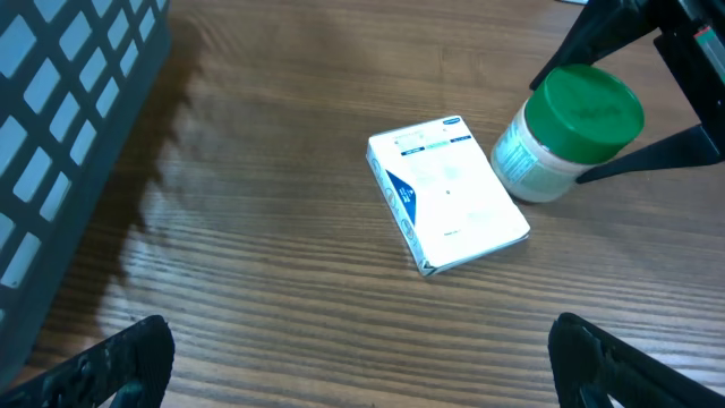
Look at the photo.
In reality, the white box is 7.9 centimetres wide.
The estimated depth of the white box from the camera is 24.9 centimetres.
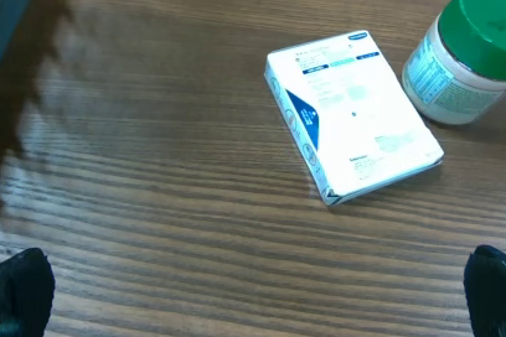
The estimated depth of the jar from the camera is 22.6 centimetres.
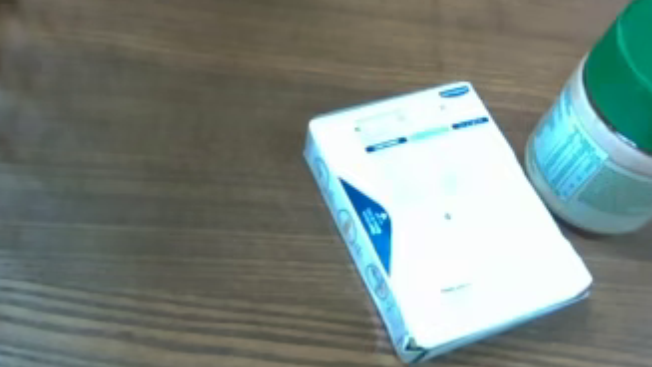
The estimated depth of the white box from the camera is 25.3 centimetres.
